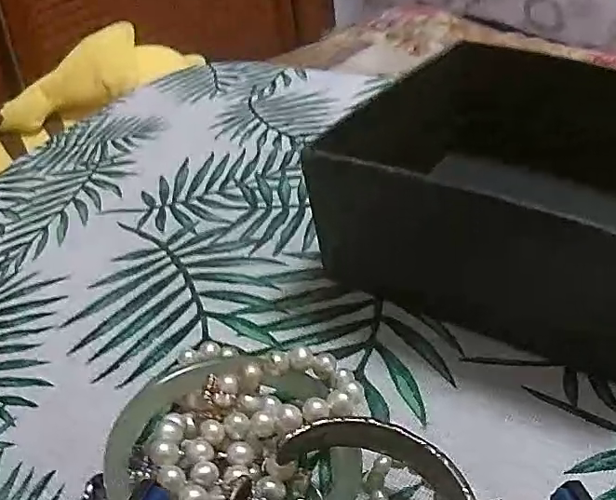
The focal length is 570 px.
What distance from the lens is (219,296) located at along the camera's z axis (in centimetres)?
22.4

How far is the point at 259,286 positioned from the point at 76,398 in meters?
0.083

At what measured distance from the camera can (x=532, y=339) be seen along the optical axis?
0.169 meters

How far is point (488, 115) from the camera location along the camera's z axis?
261 mm

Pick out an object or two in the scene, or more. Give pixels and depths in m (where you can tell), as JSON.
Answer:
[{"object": "open black box", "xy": [514, 236], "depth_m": 0.152}, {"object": "pale green jade bangle", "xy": [136, 425]}]

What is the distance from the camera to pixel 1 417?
19.2 cm

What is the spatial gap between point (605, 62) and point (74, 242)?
1.253 m

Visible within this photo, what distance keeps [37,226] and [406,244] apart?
0.221 m

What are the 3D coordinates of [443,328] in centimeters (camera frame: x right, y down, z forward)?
(4.6, 2.6, 19.1)

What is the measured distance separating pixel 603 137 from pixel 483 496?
0.570ft

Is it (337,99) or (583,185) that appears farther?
(337,99)

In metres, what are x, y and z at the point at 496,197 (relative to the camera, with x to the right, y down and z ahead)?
(0.050, -0.015, 0.148)

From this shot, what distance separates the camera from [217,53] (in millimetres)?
1234

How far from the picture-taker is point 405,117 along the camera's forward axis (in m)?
0.232

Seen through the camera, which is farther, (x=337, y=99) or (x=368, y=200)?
(x=337, y=99)

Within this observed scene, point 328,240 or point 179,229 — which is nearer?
point 328,240

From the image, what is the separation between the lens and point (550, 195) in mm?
240

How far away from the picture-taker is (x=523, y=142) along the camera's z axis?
25.7 centimetres
